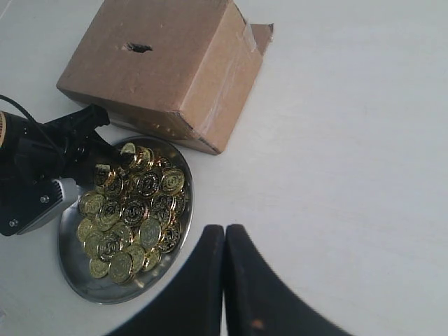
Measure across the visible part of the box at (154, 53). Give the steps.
Actual size ≈ 21.7 cm
Edges: (90, 26), (248, 94)
Size in the image = √((248 - 90)² + (94 - 26)²) = 172 px
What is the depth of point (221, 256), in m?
0.094
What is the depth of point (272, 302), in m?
0.072
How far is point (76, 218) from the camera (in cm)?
46.8
